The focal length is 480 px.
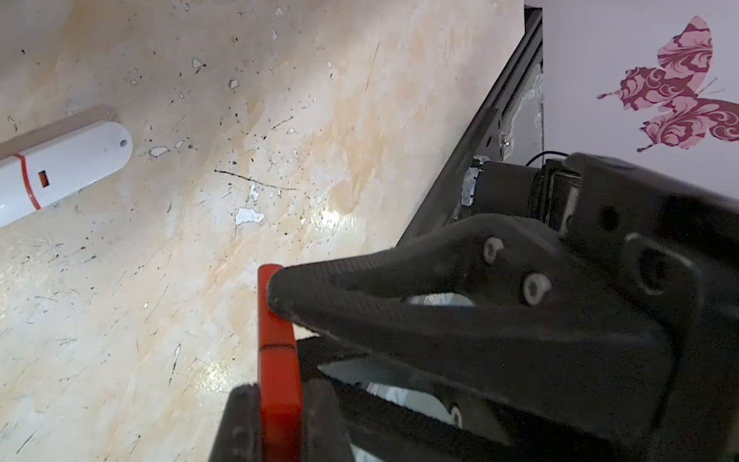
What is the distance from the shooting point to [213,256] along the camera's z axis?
0.219m

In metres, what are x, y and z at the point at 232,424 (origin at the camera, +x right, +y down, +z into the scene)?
(-0.024, 0.030, 0.084)

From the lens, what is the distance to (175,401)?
219 millimetres

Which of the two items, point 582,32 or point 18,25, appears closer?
point 18,25

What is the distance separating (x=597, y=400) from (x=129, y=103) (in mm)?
160

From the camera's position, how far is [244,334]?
253 mm

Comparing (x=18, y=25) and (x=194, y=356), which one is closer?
(x=18, y=25)

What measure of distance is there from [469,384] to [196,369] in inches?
6.11

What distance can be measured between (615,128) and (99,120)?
0.741 m

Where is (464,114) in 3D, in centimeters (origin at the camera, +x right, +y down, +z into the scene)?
(8.8, -10.9, 48.3)

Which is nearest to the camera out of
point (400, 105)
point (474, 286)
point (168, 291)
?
point (474, 286)

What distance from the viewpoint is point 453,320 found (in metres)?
0.116

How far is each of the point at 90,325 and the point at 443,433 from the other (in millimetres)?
129

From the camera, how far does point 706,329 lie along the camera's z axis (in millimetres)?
109

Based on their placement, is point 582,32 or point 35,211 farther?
point 582,32

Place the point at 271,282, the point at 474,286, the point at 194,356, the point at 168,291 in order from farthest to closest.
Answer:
the point at 194,356 → the point at 168,291 → the point at 474,286 → the point at 271,282

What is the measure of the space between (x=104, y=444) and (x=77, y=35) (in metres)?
0.149

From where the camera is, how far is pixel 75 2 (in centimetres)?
13.4

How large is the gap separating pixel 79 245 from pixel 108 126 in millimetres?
42

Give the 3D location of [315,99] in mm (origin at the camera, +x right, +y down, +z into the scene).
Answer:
(-31, -71, 265)

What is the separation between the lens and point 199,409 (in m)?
0.235

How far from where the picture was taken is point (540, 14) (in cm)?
66.3

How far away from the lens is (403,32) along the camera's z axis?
1.125 feet
